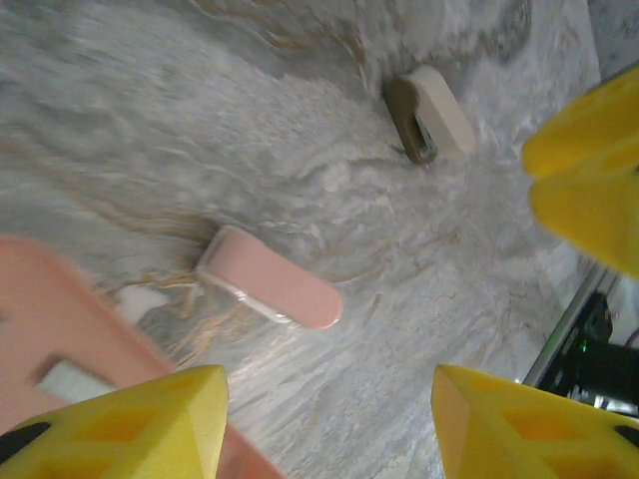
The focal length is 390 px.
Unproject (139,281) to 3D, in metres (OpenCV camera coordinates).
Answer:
(-0.085, 0.019, 0.180)

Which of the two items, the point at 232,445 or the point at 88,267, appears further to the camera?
the point at 232,445

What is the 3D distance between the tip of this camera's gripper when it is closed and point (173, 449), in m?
0.039

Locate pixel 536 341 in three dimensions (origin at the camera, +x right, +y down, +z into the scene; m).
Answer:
(0.223, 0.107, 0.408)

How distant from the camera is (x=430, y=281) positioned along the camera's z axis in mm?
303

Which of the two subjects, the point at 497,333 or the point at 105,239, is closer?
the point at 105,239

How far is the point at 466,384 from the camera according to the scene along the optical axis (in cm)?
7.7

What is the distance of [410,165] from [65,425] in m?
0.261

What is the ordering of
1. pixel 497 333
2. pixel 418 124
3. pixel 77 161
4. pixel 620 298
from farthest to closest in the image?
pixel 620 298 → pixel 497 333 → pixel 418 124 → pixel 77 161

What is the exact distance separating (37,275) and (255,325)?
0.103 m

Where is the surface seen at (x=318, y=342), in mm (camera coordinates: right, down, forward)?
(-4, 63, 241)

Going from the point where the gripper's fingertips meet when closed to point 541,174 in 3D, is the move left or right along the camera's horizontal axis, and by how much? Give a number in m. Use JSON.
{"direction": "right", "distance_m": 0.092}

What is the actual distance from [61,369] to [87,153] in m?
0.090

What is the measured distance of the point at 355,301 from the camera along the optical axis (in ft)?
0.846

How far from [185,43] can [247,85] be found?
0.116 ft

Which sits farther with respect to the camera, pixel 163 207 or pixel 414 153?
pixel 414 153

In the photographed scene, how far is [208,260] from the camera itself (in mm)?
183

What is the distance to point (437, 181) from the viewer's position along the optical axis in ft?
0.999

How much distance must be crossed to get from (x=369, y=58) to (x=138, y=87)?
0.496 feet

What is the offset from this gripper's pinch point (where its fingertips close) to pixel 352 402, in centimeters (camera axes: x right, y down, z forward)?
(1.8, 7.3, 16.6)

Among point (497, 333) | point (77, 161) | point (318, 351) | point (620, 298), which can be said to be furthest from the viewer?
point (620, 298)

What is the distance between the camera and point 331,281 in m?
0.246

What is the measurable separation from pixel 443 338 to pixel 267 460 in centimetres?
16.6

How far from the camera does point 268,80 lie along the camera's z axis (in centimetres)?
21.6

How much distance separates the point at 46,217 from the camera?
0.158m

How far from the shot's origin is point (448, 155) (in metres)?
0.263

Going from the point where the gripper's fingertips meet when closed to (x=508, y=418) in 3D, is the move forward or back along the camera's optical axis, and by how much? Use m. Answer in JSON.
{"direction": "back", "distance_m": 0.026}
